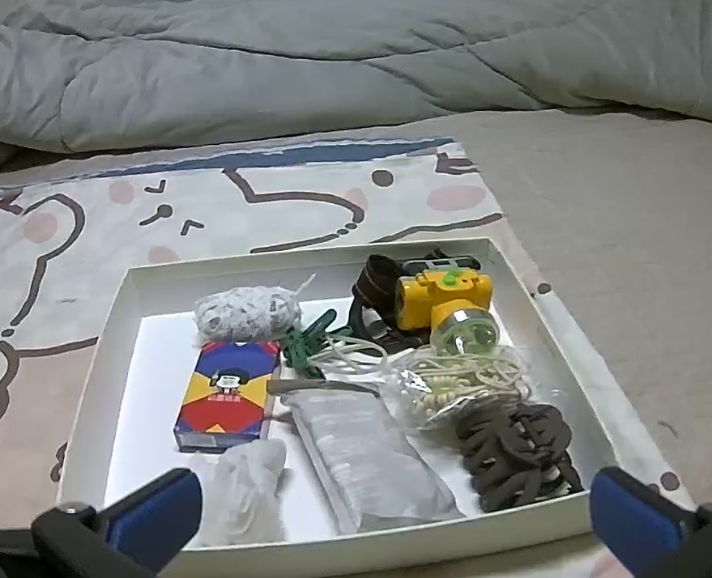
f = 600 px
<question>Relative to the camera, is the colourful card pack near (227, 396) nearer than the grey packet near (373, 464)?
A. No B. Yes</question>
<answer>A</answer>
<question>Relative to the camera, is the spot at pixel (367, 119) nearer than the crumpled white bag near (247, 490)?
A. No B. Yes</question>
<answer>A</answer>
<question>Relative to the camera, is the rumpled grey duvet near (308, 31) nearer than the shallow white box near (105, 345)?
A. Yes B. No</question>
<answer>B</answer>
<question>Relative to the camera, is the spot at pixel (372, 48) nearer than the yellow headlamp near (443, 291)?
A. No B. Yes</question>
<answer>A</answer>
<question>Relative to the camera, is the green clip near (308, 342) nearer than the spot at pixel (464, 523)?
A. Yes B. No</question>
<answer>B</answer>
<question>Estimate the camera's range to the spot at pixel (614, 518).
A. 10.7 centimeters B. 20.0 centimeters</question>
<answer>A</answer>
